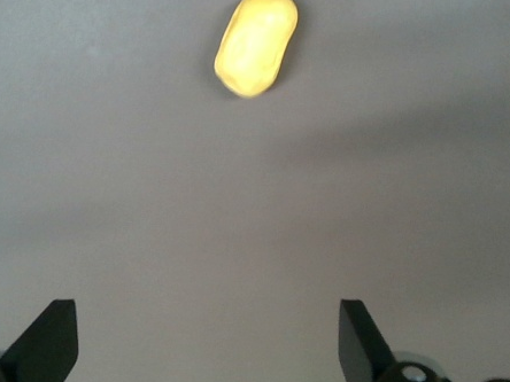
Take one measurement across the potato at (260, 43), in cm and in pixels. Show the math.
Real size ≈ 5.5 cm
Edges: (225, 29), (283, 52)
Apparent size = √((283 − 225)² + (52 − 29)²) = 62 px
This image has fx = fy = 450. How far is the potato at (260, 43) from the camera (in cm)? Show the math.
Depth = focal length × real size / apparent size = 450 × 5.5 / 62 = 39.9 cm
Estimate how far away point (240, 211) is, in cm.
46.6
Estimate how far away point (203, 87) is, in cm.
43.3
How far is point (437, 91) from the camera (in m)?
0.420
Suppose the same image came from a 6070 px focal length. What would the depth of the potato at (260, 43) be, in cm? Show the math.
Depth = focal length × real size / apparent size = 6070 × 5.5 / 62 = 538.5 cm
